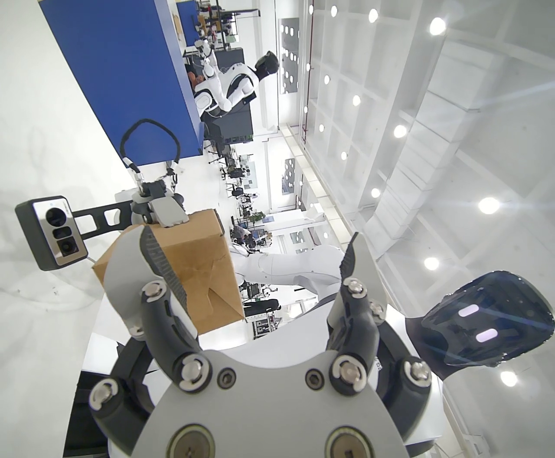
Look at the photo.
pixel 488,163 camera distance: 2.830 m
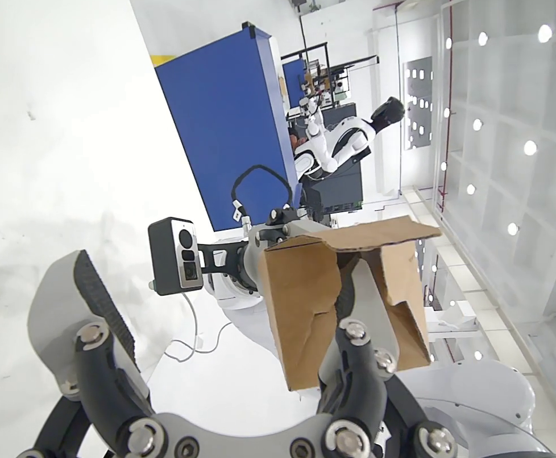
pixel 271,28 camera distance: 5.039 m
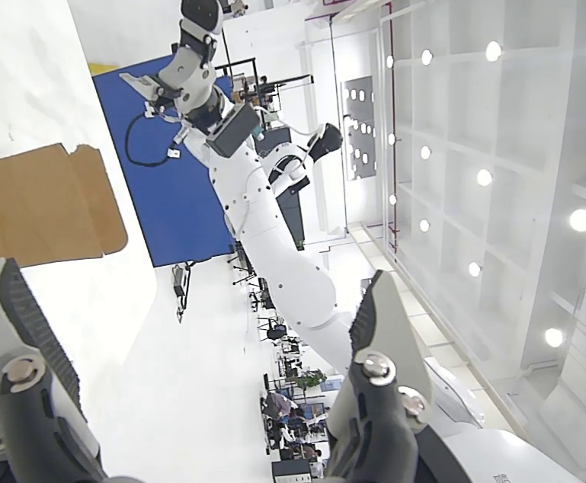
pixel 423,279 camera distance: 7.328 m
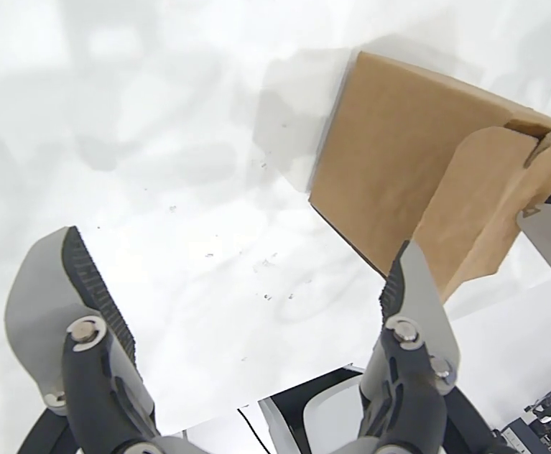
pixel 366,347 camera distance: 0.367 m
